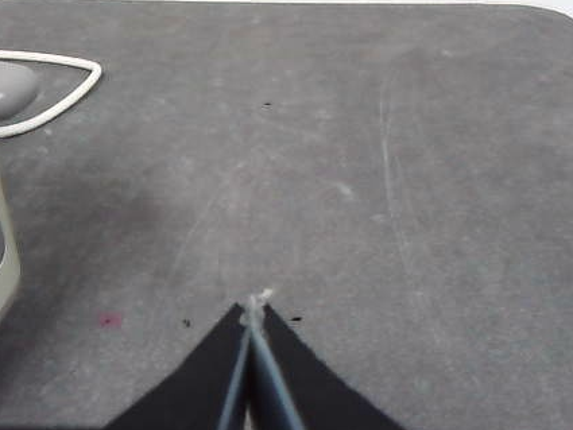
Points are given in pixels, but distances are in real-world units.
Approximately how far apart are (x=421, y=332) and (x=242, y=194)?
142mm

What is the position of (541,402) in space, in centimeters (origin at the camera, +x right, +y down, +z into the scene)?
(10.7, 7.9, 26.4)

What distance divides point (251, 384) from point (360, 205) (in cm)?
26.6

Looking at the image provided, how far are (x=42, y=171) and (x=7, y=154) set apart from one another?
3.6cm

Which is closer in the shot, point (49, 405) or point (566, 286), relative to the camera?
point (49, 405)

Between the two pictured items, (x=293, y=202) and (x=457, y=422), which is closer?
(x=457, y=422)

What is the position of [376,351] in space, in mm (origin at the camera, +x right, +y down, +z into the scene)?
(41, 62, 281)

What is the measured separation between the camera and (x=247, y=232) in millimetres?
347

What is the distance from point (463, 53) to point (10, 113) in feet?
1.657

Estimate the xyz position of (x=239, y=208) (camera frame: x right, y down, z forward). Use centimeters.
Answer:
(-2.9, -0.4, 36.6)

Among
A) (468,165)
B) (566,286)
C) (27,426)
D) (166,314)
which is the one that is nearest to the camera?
(27,426)

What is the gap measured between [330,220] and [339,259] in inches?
1.42

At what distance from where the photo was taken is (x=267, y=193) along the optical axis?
381mm

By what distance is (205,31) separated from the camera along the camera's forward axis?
61.9cm

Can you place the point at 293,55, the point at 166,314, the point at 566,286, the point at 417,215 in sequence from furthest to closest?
the point at 293,55 > the point at 417,215 > the point at 566,286 > the point at 166,314

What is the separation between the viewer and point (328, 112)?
480mm

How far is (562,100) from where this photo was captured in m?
0.519

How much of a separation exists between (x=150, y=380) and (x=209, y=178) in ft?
0.533

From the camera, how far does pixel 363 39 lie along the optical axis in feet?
2.042

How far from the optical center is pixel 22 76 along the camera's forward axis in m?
0.194

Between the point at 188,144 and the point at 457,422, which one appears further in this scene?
the point at 188,144

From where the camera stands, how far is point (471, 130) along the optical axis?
0.466 m

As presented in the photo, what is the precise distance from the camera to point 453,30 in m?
0.660
